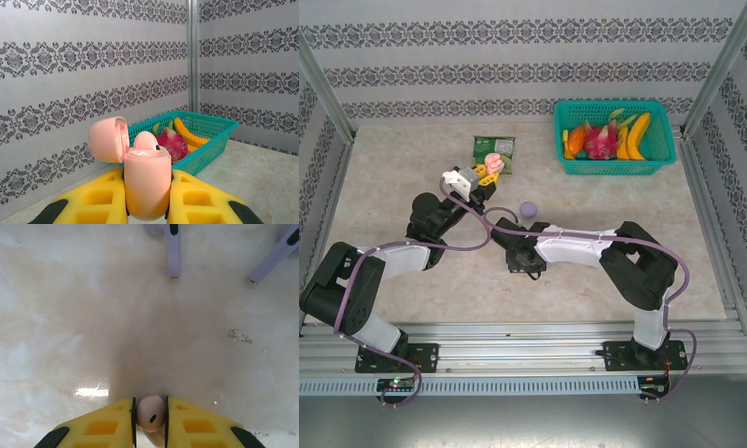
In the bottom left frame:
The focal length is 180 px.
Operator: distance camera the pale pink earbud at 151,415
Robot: Somewhere near 8.7 cm.
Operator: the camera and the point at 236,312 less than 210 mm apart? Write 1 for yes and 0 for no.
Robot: 1
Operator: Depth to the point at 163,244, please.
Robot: Somewhere near 8.0 cm.
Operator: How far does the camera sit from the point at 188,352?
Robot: About 8.8 cm.
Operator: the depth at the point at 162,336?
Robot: The point at 162,336 sits about 8.8 cm away.
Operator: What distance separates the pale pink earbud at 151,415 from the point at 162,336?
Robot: approx 3.8 cm
